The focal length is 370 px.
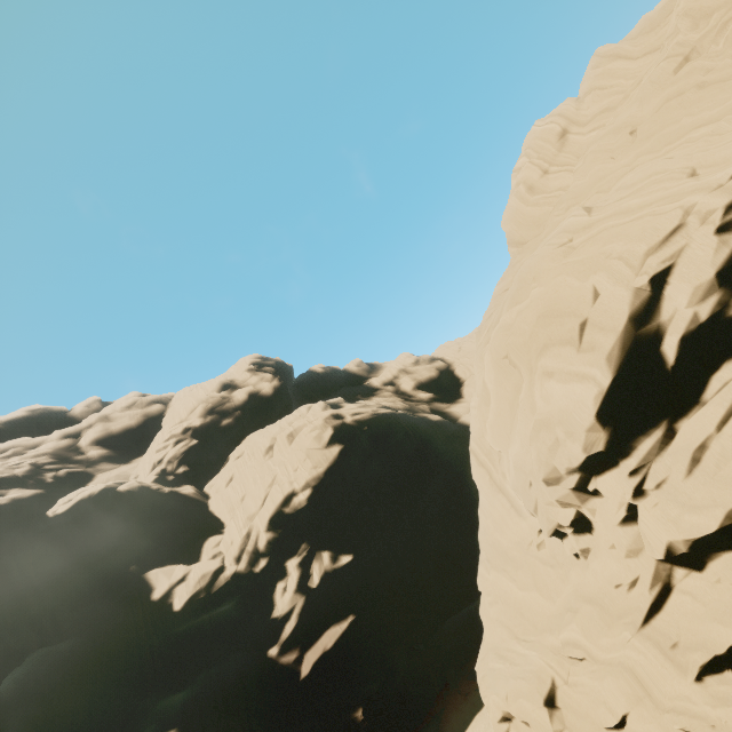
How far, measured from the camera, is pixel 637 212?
13789mm

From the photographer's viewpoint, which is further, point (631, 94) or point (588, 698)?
point (631, 94)

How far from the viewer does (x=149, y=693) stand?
36.2 m

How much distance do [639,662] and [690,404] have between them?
9642 millimetres

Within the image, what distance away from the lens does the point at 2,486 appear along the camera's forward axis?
56.9 meters

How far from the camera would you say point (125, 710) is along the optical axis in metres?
34.7

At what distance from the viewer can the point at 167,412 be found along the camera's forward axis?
255ft

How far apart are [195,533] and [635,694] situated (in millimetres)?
53028

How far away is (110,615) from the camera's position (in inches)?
1676

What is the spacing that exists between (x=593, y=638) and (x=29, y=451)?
9005 cm

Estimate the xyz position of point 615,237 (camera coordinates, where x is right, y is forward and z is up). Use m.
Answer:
(9.30, 13.62, 4.79)

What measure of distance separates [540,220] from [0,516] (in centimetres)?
7412

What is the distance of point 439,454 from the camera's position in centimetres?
5756

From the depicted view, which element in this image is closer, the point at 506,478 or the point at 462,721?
the point at 506,478

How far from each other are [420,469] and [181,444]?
133 ft

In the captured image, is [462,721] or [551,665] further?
[462,721]

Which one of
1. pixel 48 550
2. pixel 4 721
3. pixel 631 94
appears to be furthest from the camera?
pixel 48 550

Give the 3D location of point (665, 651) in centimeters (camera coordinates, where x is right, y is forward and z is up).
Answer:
(1062, 1299, -1013)

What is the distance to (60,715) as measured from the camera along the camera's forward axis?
32938 mm

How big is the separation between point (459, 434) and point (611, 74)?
5195 cm

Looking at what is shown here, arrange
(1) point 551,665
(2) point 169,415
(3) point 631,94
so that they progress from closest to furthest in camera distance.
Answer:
(1) point 551,665 → (3) point 631,94 → (2) point 169,415

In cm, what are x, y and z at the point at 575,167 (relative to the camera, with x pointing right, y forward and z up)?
(1303, 2272, 1232)

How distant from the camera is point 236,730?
32906mm
